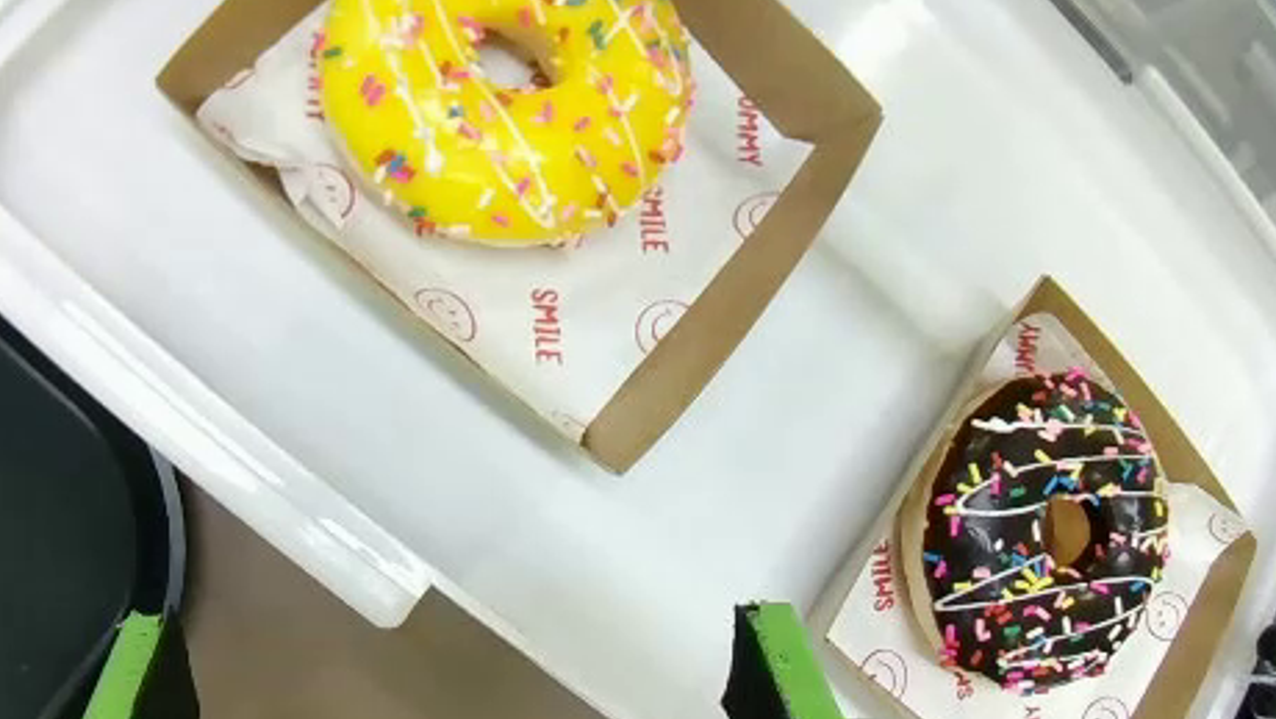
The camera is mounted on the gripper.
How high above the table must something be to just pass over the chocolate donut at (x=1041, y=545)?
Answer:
0.045m
